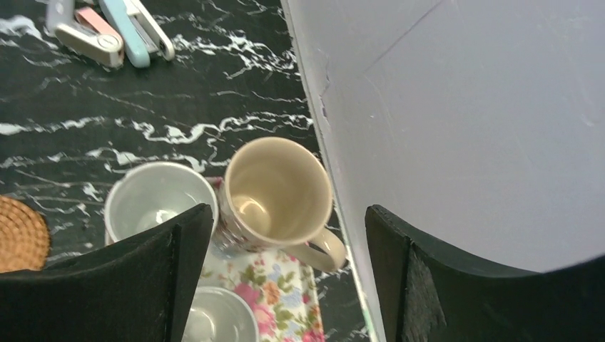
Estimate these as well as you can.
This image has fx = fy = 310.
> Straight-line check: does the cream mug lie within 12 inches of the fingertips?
yep
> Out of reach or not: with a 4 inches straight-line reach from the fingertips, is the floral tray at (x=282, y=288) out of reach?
yep
